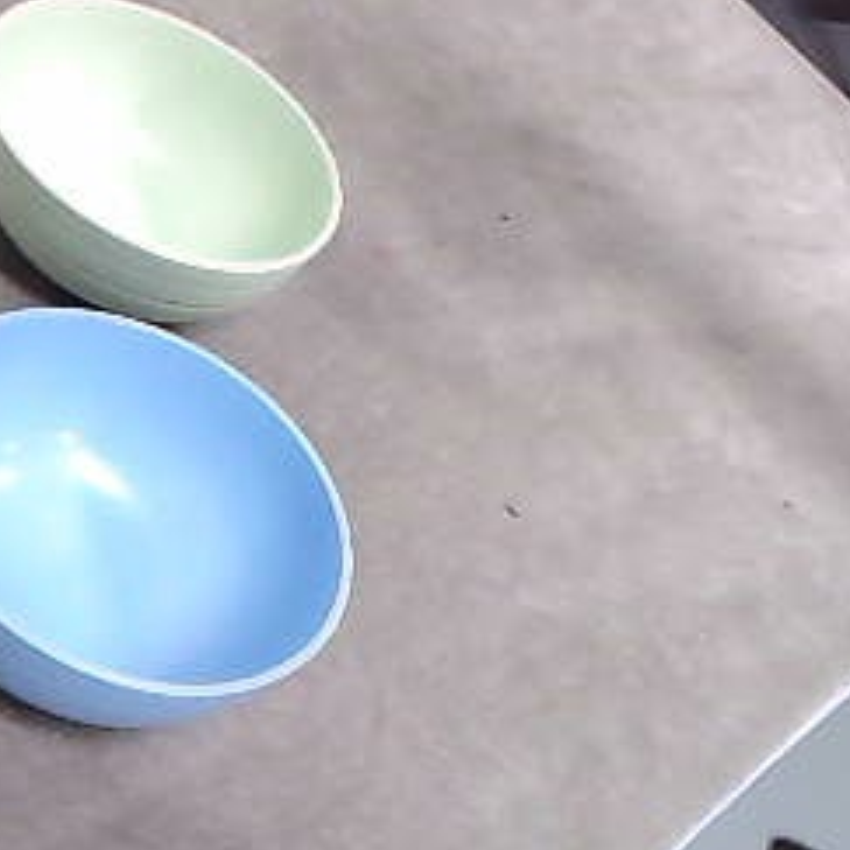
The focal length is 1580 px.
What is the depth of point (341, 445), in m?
0.588
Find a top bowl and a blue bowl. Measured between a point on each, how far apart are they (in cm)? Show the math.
Top bowl: at (152, 166), depth ≈ 62.8 cm
Blue bowl: at (120, 526), depth ≈ 49.9 cm
Offset in the image plane ≈ 14.7 cm
Depth offset = 62.8 - 49.9 = 12.9 cm
Total distance = √(offset in the image plane² + depth offset²) = √(14.7² + 12.9²) = 19.6 cm
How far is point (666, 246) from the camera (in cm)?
78.0
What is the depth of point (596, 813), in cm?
52.8
